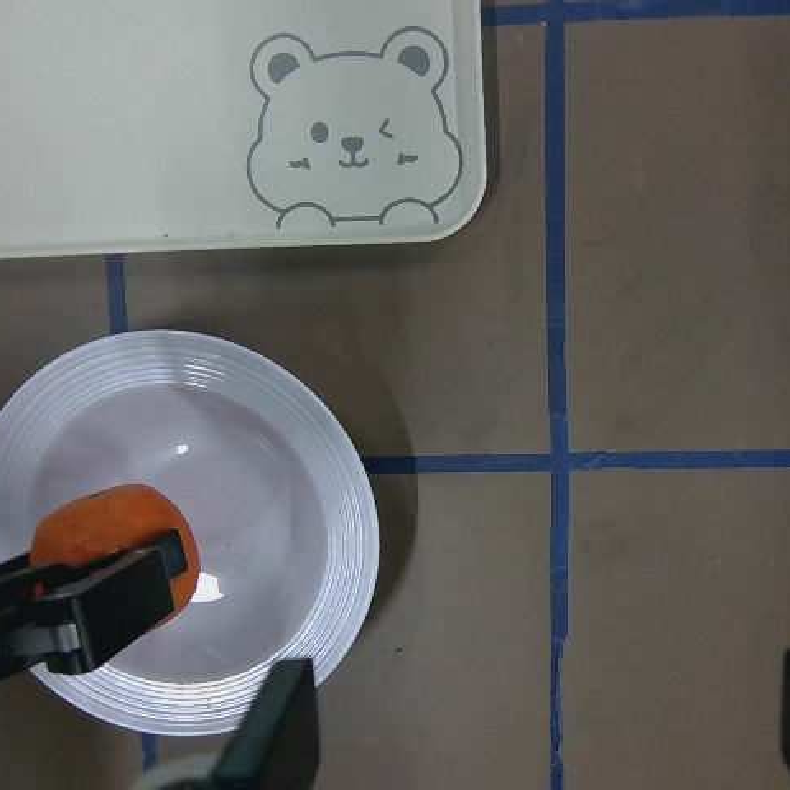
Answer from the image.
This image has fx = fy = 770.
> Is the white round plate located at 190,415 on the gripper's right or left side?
left
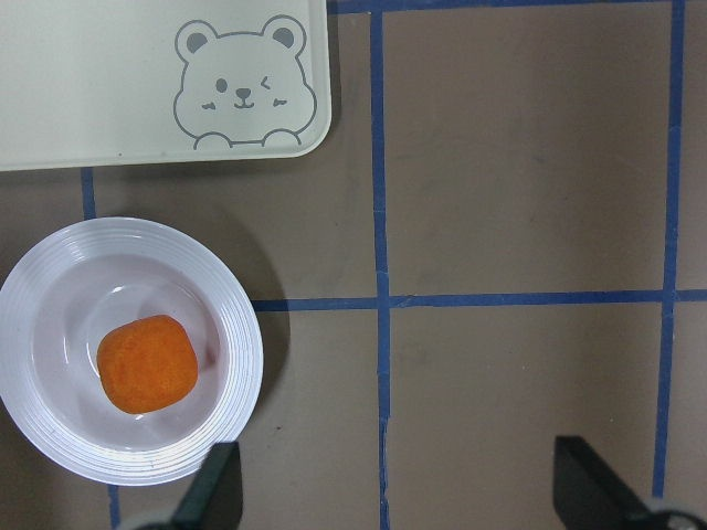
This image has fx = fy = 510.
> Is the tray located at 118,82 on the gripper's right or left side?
left
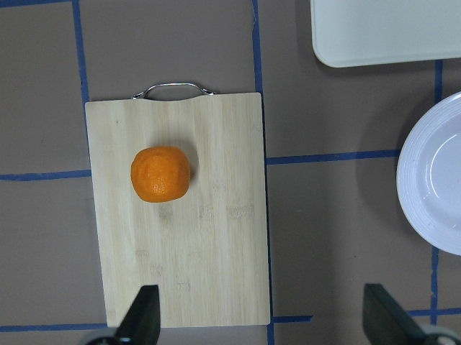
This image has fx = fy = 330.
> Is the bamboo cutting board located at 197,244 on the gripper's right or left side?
left
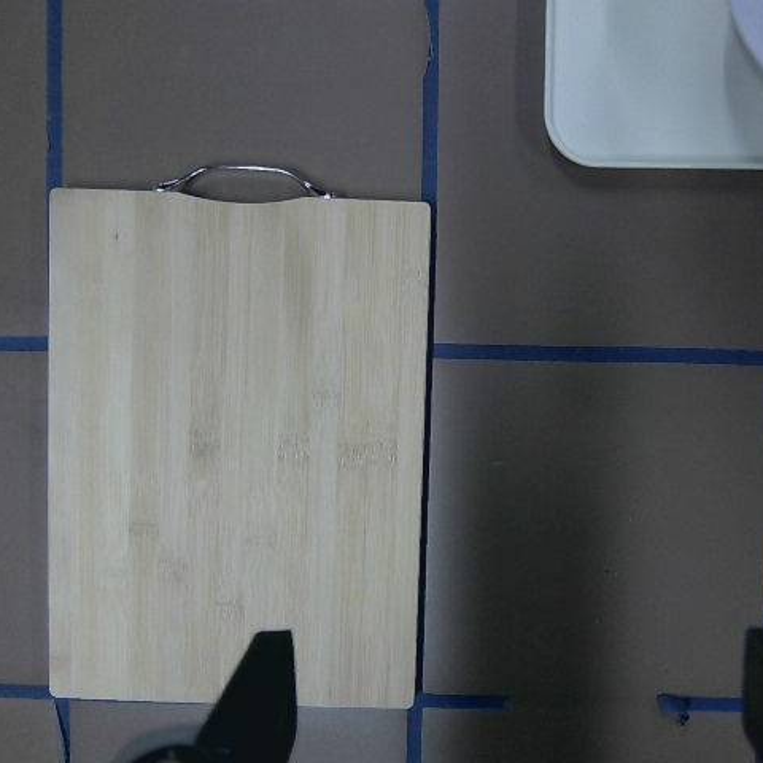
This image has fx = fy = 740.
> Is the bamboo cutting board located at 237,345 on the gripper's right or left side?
left
